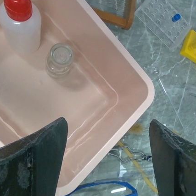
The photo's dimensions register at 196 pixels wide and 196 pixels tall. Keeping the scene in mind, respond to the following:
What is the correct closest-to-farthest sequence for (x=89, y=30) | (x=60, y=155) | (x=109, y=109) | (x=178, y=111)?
(x=60, y=155)
(x=89, y=30)
(x=109, y=109)
(x=178, y=111)

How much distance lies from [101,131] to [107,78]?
0.108 metres

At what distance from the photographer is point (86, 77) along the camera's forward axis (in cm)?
41.8

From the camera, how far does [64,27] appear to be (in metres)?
0.362

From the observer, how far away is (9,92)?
376 mm

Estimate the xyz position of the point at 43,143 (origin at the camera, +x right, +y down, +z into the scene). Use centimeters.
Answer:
(-2.7, 2.3, 10.2)

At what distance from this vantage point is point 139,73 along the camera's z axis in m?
0.297

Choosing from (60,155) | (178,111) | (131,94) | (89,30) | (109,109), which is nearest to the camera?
(60,155)

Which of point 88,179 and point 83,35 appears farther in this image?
point 88,179

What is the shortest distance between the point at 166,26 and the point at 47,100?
338mm

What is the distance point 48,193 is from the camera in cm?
11.1

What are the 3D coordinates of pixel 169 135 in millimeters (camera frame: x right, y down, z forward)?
(39, 20, 103)

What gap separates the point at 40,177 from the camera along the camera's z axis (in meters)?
0.099

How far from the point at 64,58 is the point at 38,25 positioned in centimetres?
6.2

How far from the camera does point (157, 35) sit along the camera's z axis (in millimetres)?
487

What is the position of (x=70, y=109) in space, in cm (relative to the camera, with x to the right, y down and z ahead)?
(-5.5, 2.4, 40.3)

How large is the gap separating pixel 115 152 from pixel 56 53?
0.771 feet

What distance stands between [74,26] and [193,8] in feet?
1.291

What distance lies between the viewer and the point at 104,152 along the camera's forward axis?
0.267 meters

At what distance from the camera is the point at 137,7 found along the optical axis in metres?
0.482

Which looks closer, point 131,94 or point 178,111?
point 131,94

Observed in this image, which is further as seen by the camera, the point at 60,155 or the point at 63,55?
the point at 63,55

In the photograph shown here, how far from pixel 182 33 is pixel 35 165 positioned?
1.630 feet
